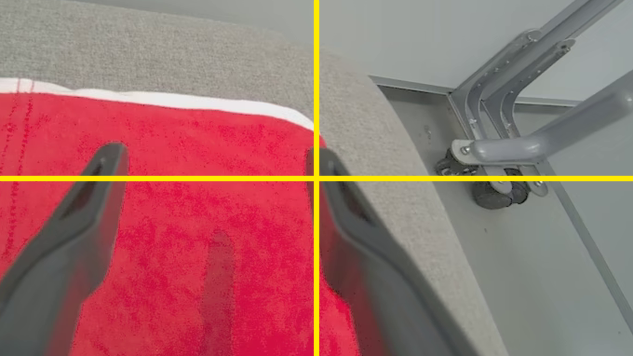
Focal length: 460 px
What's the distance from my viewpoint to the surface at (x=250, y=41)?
about 269 millimetres
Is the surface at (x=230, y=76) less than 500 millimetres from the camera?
yes
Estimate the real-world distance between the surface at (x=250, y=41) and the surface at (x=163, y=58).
about 63 millimetres
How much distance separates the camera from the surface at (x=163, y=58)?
about 224 millimetres
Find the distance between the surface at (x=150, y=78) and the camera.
about 211 millimetres
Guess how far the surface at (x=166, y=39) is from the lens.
about 233 millimetres
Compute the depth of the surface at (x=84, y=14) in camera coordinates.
about 215 millimetres
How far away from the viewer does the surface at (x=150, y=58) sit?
about 219 millimetres
